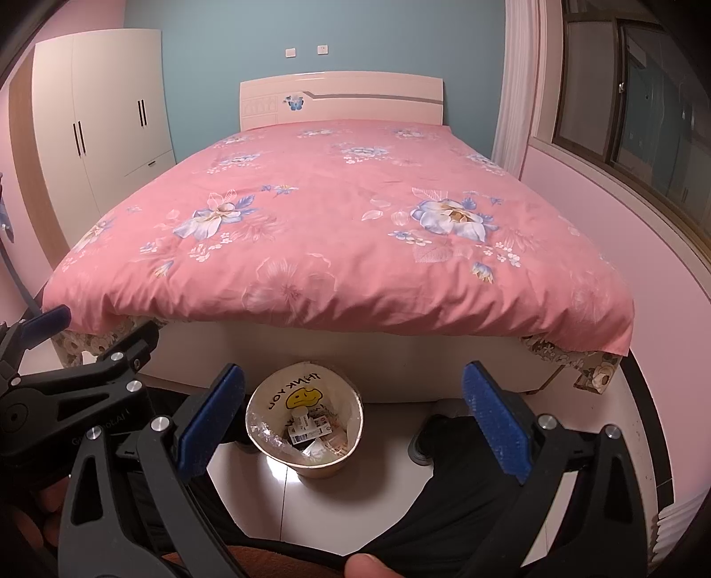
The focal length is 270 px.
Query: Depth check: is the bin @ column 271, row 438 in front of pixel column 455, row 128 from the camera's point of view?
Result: yep
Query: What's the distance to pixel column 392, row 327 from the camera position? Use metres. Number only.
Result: 0.435
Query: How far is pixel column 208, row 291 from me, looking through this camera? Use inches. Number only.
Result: 16.5
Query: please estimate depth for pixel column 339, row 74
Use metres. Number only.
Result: 1.743
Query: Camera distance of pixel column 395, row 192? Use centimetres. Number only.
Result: 71.6
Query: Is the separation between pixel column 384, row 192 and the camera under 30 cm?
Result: nope
